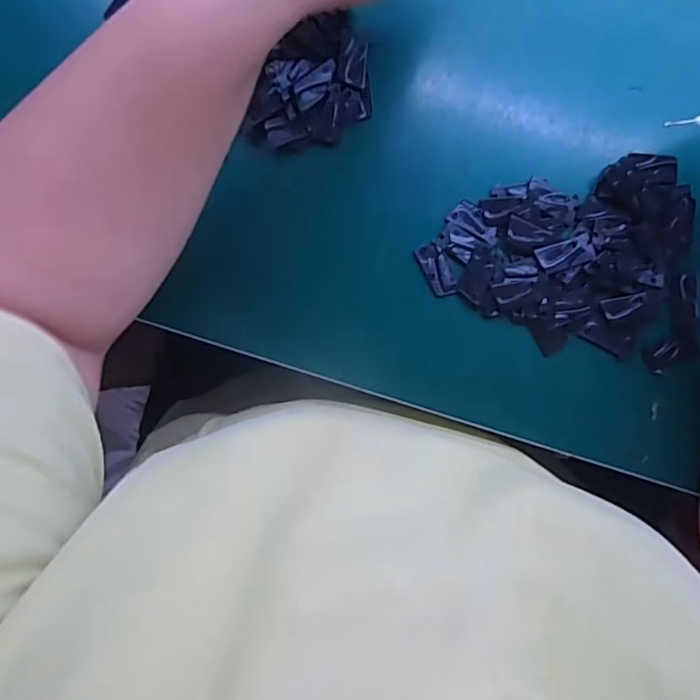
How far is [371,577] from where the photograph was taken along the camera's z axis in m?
0.195

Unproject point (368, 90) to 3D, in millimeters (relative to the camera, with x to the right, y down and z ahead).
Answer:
(12, -156, 321)

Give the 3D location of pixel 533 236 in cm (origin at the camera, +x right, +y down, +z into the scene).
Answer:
(11.1, -6.8, 31.9)

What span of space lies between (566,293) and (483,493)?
0.143 meters

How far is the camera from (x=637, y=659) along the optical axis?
0.209 m

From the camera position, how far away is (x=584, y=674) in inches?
7.98

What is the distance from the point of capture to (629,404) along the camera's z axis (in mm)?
333

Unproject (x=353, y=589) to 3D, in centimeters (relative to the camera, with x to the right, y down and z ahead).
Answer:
(0.2, 7.6, 18.9)

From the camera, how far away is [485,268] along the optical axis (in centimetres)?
32.4

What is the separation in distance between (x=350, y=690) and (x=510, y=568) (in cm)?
8.3

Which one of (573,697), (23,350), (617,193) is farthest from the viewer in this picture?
(617,193)

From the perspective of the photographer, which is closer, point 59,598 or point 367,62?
point 59,598

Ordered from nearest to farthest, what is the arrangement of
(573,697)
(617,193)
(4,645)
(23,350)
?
(4,645) < (573,697) < (23,350) < (617,193)

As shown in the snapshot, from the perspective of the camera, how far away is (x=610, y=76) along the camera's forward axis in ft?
1.043

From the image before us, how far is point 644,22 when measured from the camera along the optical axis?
0.310 m

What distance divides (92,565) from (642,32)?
384 mm

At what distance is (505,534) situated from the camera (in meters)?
0.231

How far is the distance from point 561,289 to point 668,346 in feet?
0.248

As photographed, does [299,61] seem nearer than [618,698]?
No

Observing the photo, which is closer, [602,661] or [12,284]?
[602,661]

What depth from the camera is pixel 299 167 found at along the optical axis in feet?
1.094

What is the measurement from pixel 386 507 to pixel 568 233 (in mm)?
201

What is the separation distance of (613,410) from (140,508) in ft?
0.896
